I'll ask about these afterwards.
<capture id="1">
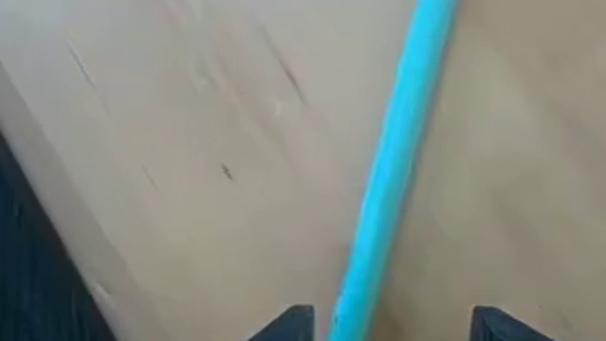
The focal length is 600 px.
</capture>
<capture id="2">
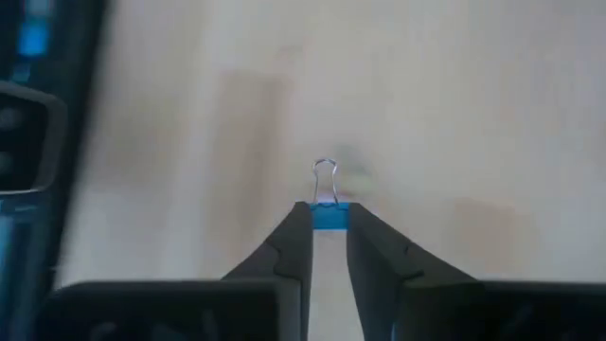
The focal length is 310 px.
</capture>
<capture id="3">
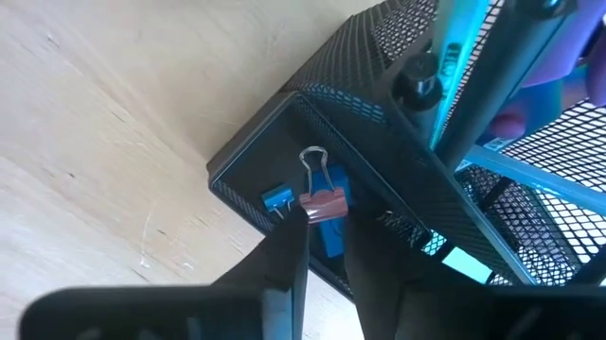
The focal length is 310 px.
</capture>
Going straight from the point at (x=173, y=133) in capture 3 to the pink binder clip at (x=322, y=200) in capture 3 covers 8.5 cm.
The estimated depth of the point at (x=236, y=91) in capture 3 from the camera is 14.6 cm.
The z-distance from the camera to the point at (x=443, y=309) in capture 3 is 4.8 cm.
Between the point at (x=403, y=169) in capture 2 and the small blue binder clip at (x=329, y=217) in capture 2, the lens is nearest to the small blue binder clip at (x=329, y=217) in capture 2.
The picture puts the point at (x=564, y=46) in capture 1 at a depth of 11.7 cm.
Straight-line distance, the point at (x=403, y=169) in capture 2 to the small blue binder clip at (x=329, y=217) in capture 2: 6.3 cm.
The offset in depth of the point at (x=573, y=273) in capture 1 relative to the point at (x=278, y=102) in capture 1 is -2.3 cm.
